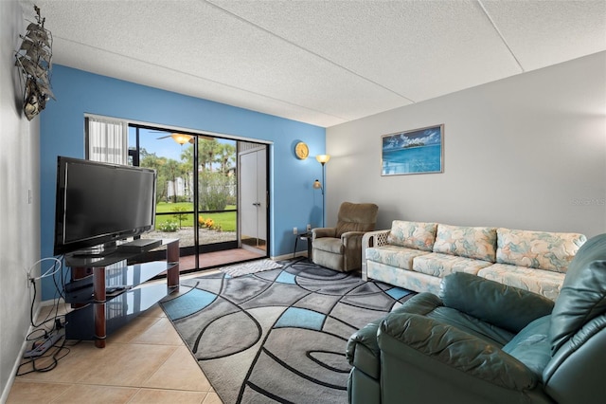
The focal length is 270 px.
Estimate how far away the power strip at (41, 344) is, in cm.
200.6
